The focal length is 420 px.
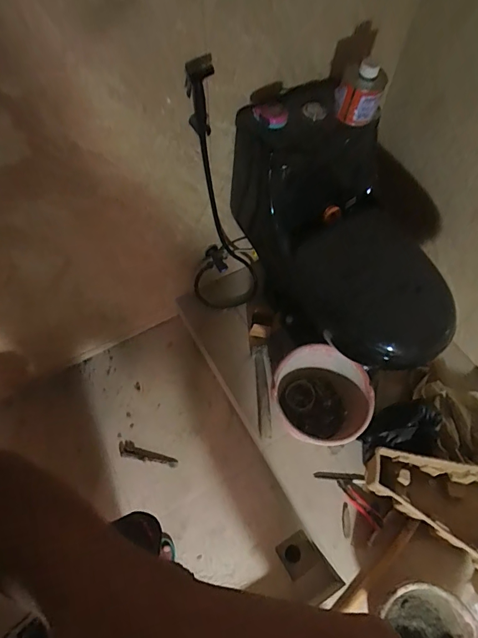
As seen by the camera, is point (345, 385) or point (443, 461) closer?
point (443, 461)

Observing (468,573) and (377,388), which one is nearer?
(468,573)

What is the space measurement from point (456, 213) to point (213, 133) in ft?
2.483

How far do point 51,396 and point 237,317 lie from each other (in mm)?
678

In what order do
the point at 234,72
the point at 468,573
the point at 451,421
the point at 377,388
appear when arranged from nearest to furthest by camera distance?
1. the point at 234,72
2. the point at 468,573
3. the point at 451,421
4. the point at 377,388

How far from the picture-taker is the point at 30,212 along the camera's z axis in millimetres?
1123

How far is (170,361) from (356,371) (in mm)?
619

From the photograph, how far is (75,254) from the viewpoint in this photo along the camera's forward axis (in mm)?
1255

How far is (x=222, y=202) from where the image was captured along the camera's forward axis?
3.988 feet

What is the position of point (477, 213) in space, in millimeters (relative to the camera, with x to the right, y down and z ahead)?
(669, -294, 1165)

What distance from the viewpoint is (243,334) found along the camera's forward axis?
1.401 metres

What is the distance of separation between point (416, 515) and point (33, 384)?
1215 millimetres

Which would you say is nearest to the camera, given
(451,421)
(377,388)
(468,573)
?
(468,573)

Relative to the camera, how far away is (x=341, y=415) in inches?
49.12

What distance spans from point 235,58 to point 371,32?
40.0 centimetres

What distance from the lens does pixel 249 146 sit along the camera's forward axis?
1066 millimetres

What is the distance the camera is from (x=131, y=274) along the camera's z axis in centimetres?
134.8

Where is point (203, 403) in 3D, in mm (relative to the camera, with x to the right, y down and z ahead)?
(-119, 280, 1379)

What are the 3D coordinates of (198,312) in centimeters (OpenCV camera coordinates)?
(-14.3, -2.2, 146.3)

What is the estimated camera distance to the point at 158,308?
1.461 metres

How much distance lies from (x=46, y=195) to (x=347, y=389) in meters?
0.984

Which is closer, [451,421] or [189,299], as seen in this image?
[451,421]

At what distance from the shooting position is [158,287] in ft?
4.610
